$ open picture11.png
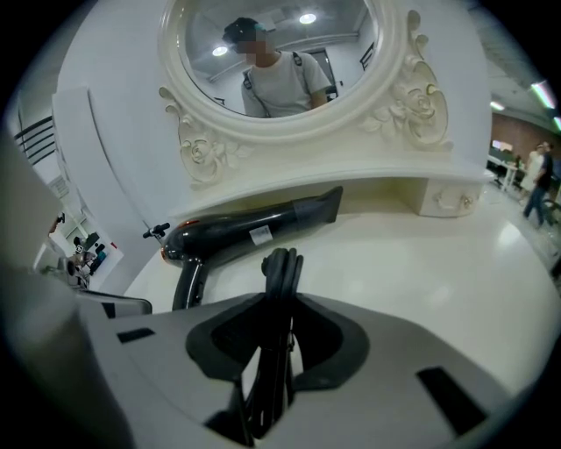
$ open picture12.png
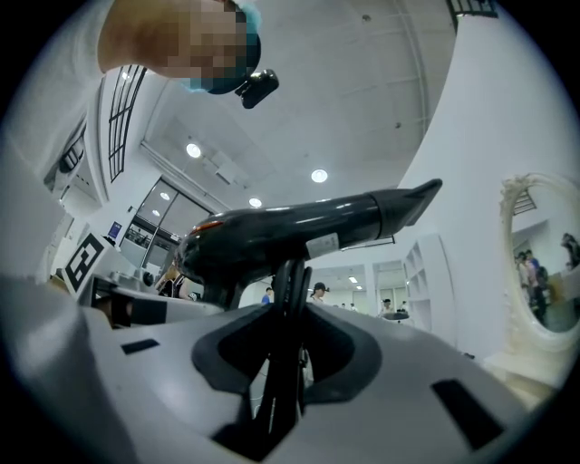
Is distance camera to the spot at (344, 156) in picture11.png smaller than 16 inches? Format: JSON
{"result": true}
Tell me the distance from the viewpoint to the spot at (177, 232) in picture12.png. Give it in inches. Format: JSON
{"result_in": 181.5}
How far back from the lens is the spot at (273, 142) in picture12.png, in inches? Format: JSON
{"result_in": 151.9}
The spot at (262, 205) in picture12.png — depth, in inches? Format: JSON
{"result_in": 246.6}
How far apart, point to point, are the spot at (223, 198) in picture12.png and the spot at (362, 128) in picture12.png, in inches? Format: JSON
{"result_in": 238.1}
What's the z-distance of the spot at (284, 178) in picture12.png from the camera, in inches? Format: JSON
{"result_in": 194.2}
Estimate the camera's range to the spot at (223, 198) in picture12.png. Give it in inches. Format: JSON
{"result_in": 230.8}
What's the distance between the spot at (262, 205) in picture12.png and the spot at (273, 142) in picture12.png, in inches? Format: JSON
{"result_in": 117.0}
